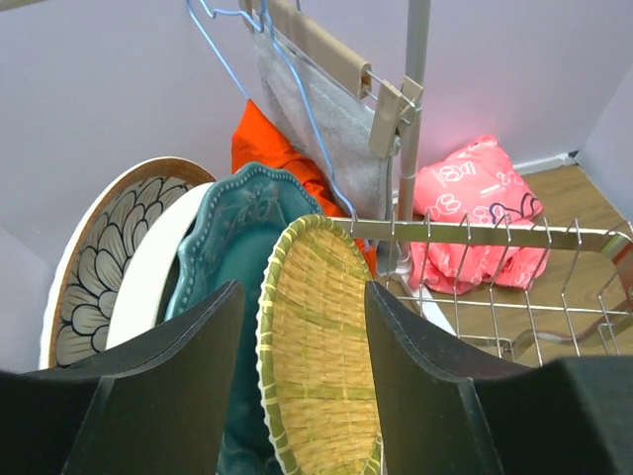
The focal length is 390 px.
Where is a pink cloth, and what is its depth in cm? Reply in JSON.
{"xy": [478, 183], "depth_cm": 72.4}
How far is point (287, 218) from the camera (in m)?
0.27
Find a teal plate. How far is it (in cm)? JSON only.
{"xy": [247, 210], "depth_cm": 22.0}
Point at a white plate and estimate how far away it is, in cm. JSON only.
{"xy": [136, 307], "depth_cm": 15.0}
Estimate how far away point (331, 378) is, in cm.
25.7
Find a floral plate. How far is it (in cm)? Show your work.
Location: (106, 237)
Endpoints: (39, 365), (175, 157)
Size in pixels = sqrt((175 - 39)**2 + (365 - 157)**2) = 249 px
Real size ~ 12.6 cm
Depth = focal length * real size / size in pixels = 390 * 12.6 / 249 = 19.7 cm
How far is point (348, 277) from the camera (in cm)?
29.8
